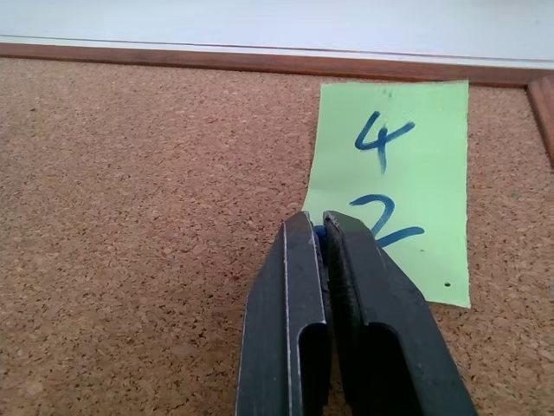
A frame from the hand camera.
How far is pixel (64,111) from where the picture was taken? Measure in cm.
18.3 cm
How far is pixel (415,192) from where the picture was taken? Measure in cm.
12.1 cm
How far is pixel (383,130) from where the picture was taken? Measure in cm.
14.2 cm
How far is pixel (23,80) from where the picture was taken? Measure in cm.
21.1 cm
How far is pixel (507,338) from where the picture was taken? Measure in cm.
8.8 cm
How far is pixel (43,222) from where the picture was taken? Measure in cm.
12.8 cm
